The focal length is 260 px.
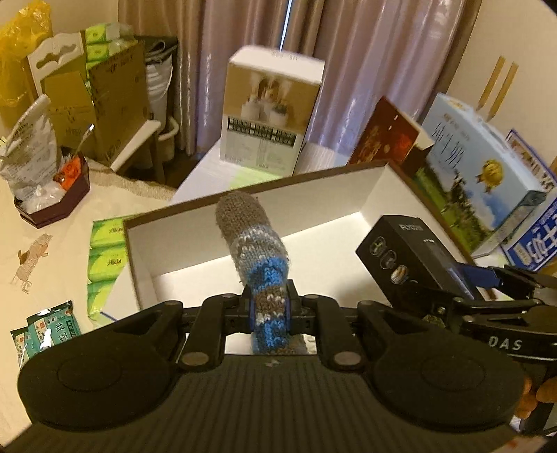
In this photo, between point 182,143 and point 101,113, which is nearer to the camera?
point 101,113

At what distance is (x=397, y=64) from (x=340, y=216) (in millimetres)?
1058

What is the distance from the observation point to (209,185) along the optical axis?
1.339 feet

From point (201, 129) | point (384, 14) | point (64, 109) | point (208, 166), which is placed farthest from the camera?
point (201, 129)

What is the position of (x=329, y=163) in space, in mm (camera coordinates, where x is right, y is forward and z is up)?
(113, 495, 113)

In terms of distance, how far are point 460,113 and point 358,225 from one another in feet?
0.97

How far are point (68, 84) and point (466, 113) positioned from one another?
109.4 cm

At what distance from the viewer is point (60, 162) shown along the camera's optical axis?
67.5 cm

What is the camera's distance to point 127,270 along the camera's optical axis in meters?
0.30

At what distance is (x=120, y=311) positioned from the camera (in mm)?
263

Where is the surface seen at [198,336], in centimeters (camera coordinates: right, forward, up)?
(-2.2, 7.1, -3.5)

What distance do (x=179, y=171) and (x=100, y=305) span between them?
114.8 cm

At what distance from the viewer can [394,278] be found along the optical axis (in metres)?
0.18

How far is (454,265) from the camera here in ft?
0.59

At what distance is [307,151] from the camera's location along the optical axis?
51.1 cm

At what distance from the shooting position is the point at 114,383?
44mm

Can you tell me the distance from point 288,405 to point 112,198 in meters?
0.82

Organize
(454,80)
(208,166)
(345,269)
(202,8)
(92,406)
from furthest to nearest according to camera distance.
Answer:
(202,8) > (454,80) > (208,166) > (345,269) > (92,406)

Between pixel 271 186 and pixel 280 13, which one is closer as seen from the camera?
pixel 271 186

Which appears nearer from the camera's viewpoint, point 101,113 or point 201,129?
point 101,113

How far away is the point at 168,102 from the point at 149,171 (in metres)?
0.40

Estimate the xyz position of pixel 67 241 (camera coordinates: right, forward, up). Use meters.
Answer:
(-0.589, 0.576, -0.058)

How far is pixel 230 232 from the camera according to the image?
0.13 metres
